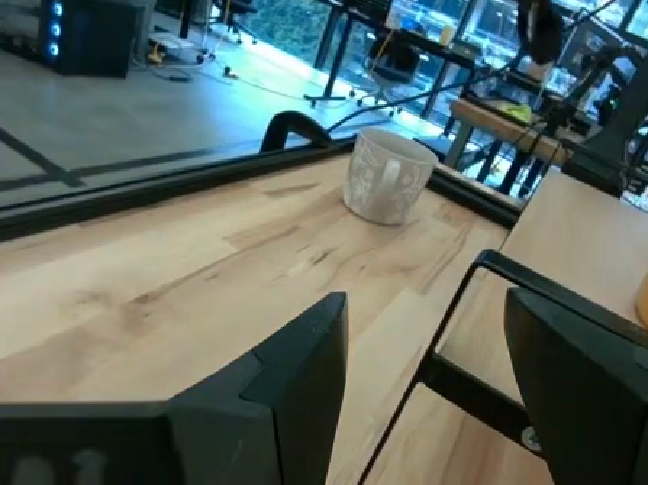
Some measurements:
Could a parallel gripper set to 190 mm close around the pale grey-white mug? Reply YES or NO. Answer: YES
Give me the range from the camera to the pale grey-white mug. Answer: 534 mm
